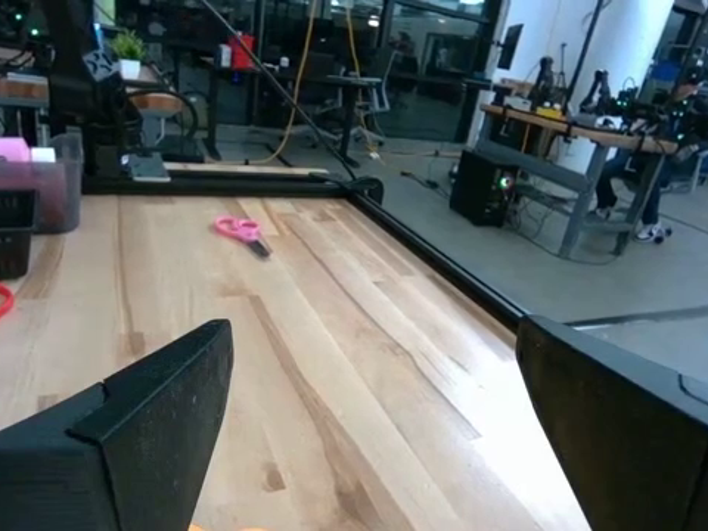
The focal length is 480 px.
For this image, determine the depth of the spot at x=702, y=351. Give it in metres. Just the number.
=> 2.30
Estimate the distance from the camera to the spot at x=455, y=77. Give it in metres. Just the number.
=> 5.44
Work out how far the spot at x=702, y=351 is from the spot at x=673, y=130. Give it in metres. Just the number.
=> 1.68
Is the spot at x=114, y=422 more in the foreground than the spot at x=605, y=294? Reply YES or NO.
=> YES
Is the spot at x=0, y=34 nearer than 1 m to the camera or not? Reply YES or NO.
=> NO
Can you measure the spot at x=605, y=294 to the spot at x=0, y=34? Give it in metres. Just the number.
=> 3.06
